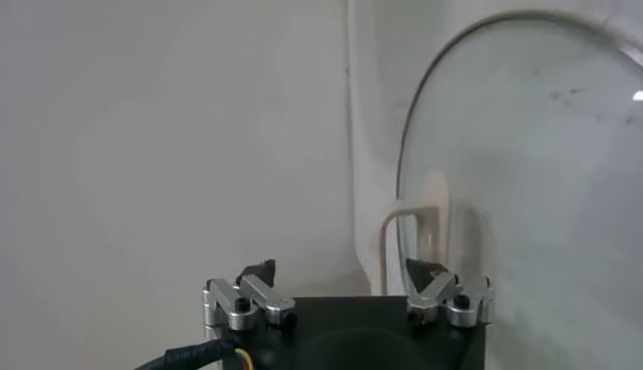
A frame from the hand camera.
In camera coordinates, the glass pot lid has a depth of 17.8 cm.
